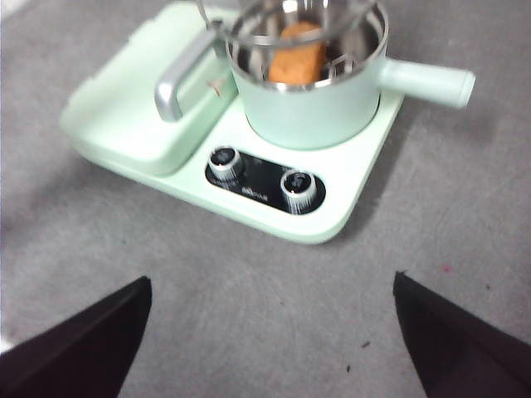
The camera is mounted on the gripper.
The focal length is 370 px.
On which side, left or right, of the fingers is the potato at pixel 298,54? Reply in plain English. To bring the tool in line with the potato at pixel 298,54, nudge it right.
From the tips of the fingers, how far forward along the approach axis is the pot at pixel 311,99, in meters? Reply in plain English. Counting only the direction the gripper points, the pot at pixel 311,99 is ahead of the jaw tips by 0.241 meters.
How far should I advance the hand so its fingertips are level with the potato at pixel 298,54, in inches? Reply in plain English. Along the gripper's pointing direction, the potato at pixel 298,54 lies ahead of the fingertips by 11.1 inches.
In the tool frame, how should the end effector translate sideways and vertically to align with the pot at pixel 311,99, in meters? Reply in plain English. Aligning the claw with the pot at pixel 311,99 in the gripper's own frame takes 0.035 meters right and 0.033 meters up.
